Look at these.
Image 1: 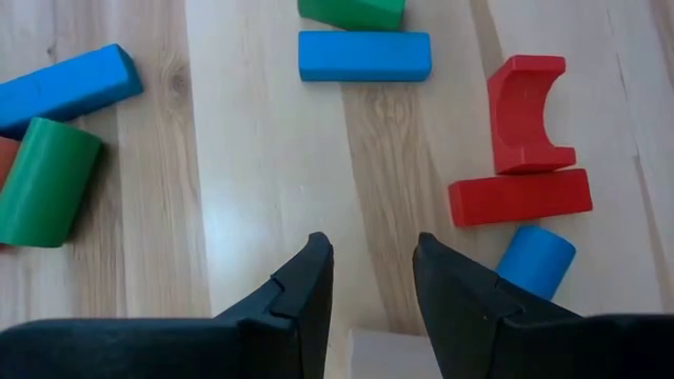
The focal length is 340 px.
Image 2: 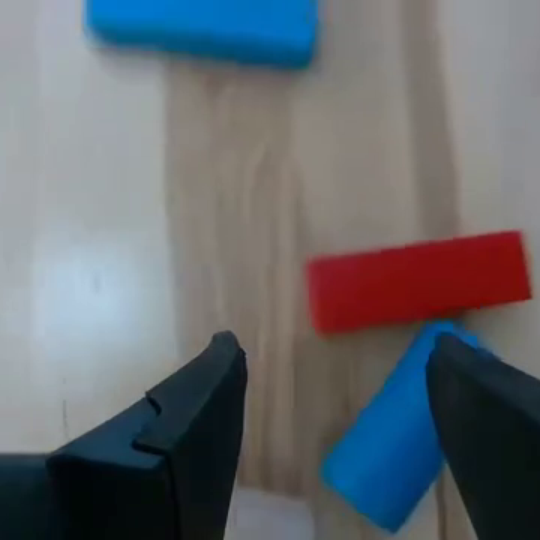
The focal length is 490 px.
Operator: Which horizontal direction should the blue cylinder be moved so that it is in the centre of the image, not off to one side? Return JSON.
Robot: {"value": "left"}
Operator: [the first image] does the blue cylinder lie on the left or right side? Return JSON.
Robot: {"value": "right"}
